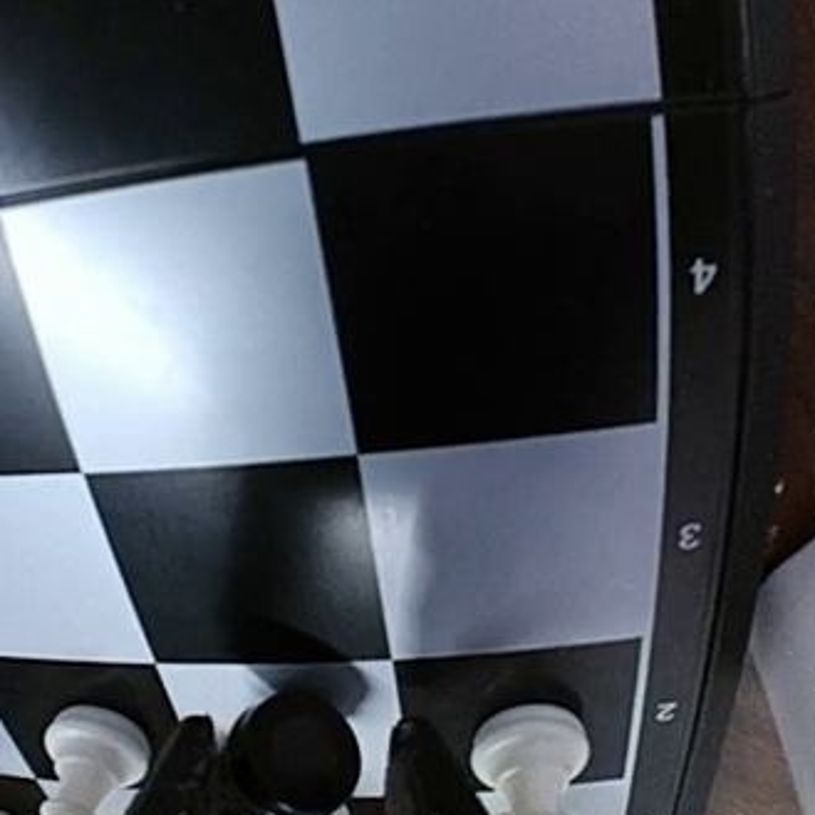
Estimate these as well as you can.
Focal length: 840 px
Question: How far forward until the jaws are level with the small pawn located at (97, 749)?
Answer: 0.010m

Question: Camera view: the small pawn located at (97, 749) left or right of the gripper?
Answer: left

